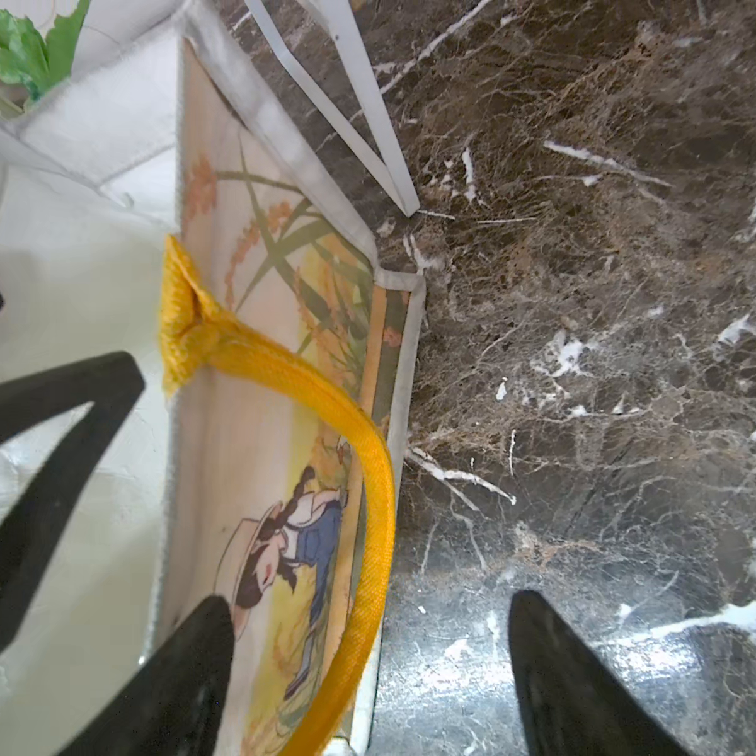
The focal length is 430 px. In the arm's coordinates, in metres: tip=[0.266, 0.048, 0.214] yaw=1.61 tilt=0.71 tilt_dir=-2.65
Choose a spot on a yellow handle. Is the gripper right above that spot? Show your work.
Yellow handle: at (202, 334)
Where the gripper would land: (473, 500)
Offset right in the image ≈ -0.042 m
Offset up in the image ≈ 0.061 m
Image right, in the arm's axes = (cos(yaw), sin(yaw)) = (cos(1.61), sin(1.61)) = (-0.039, 0.999)
Image up, in the arm's axes = (-sin(yaw), cos(yaw)) = (-0.999, -0.039)
Move = offset right × image right + offset up × image up = -0.042 × (-0.039, 0.999) + 0.061 × (-0.999, -0.039) = (-0.059, -0.044) m
Goal = tip + move = (0.266, 0.048) + (-0.059, -0.044) = (0.207, 0.004) m
Length of the move = √((-0.059)² + (-0.044)²) = 0.074 m
Lined up (within 0.02 m)? 0.074 ≥ 0.02, so no
